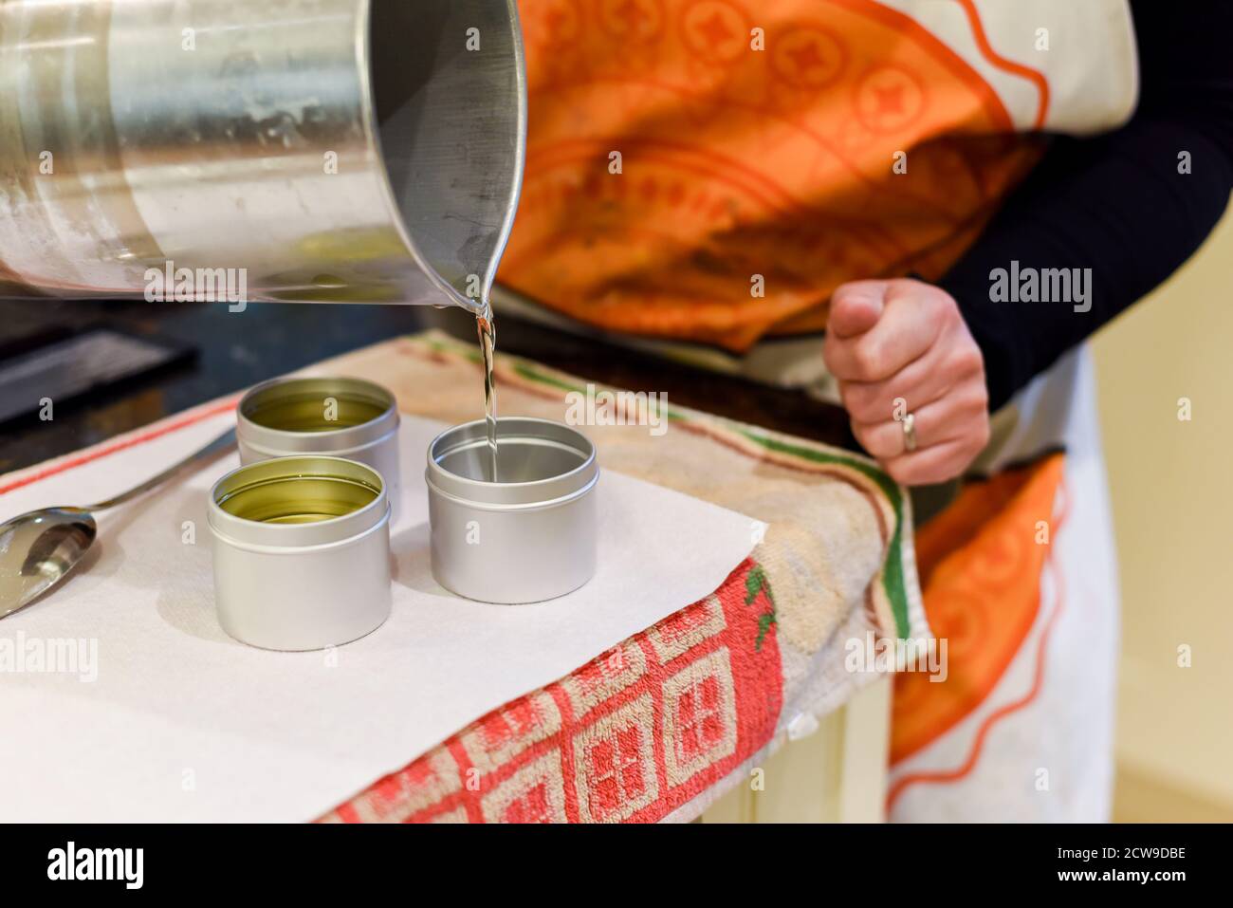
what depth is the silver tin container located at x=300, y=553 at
65.0 cm
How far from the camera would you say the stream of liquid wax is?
71.8 cm
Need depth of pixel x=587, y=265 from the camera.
93.7 cm
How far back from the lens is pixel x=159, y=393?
87.9 cm
